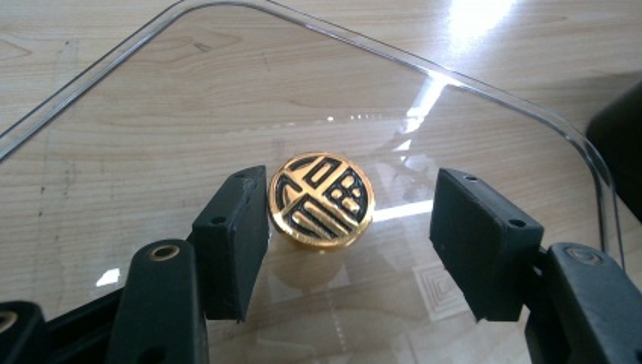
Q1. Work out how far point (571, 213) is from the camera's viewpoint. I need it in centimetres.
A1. Its depth is about 15.3cm.

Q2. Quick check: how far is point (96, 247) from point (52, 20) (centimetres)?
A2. Close to 13.6cm.

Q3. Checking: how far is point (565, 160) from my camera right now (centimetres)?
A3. 17.1cm or so.

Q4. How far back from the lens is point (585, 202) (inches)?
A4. It's about 6.2in away.

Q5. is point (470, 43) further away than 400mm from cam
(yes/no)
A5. No.

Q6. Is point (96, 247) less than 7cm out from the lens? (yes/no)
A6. No.

